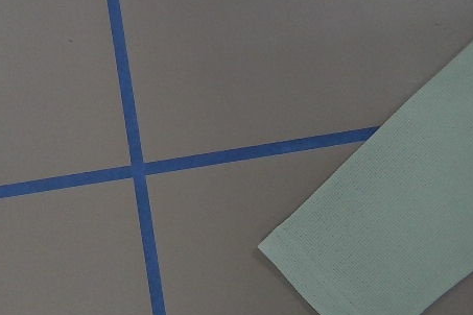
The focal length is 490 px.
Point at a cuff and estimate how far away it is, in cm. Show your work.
Location: (332, 298)
Edges: (312, 307), (335, 282)
Apparent size = sqrt((335 - 312)**2 + (307 - 282)**2) = 34 px
Actual size ~ 2.6 cm
Distance = focal length * actual size / apparent size = 490 * 2.6 / 34 = 37.5 cm
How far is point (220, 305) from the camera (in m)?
0.376
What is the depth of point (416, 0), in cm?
39.1
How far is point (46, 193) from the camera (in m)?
0.385
